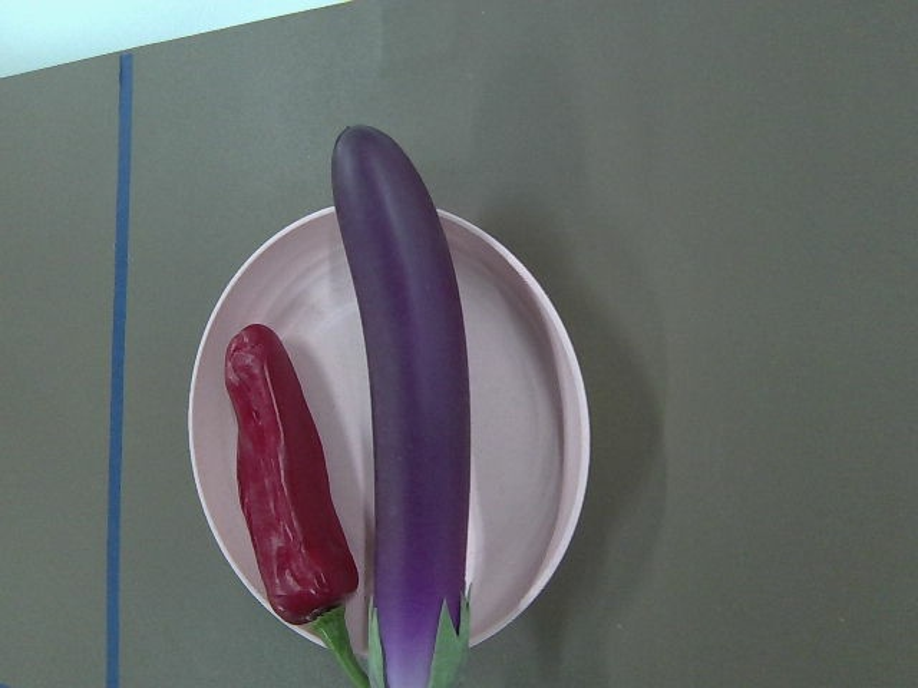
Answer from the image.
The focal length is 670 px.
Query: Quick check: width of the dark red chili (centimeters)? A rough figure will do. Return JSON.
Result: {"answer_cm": 4}
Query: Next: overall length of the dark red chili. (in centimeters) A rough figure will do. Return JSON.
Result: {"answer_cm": 14}
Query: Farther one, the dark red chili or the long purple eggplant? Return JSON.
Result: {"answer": "dark red chili"}
